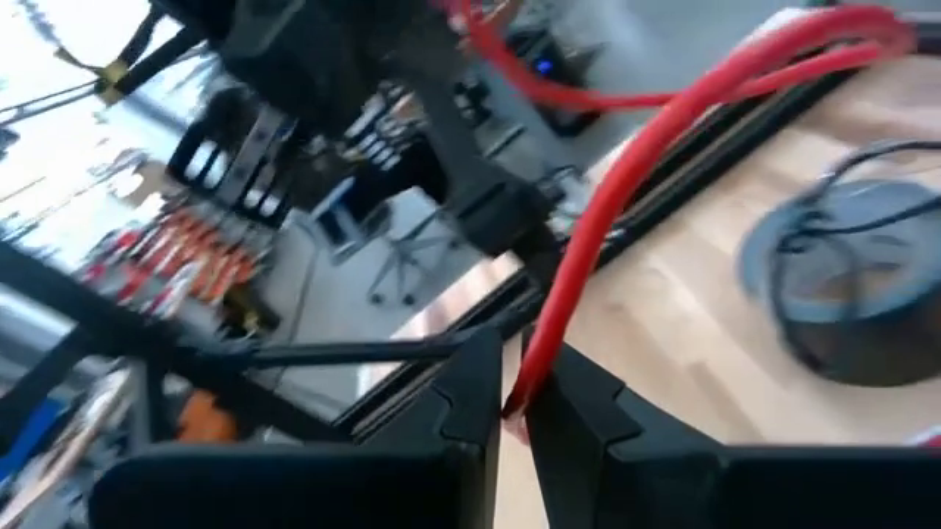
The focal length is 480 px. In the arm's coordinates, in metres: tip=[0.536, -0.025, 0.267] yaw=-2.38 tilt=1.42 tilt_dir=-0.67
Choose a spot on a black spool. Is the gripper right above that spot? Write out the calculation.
Black spool: pixel (874, 347)
Going straight down, the gripper lands: below the picture
Gap right in the picture ≈ 0.086 m
Gap up in the picture ≈ 0.109 m
Picture right, in the arm's axes = (cos(yaw), sin(yaw)) = (cos(-2.38), sin(-2.38)) = (-0.724, -0.690)
Picture up, in the arm's axes = (-sin(yaw), cos(yaw)) = (0.690, -0.724)
Move = gap right × picture right + gap up × picture up = 0.086 × (-0.724, -0.690) + 0.109 × (0.690, -0.724) = (0.013, -0.138) m
Goal = tip + move = (0.536, -0.025) + (0.013, -0.138) = (0.549, -0.163) m
Distance to move = √(0.013² + (-0.138)²) = 0.139 m
Lined up (within 0.02 m)? 0.139 ≥ 0.02, so no
